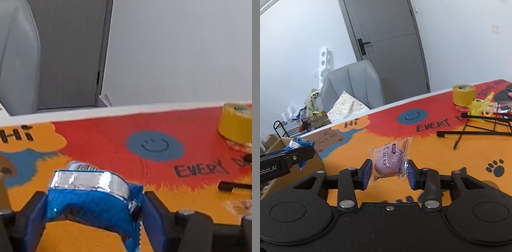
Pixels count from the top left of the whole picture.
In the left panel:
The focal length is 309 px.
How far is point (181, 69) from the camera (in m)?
1.349
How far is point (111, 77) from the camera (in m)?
2.065
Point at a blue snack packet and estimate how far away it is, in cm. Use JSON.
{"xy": [93, 205], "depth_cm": 14.3}
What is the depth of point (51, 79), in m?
2.091
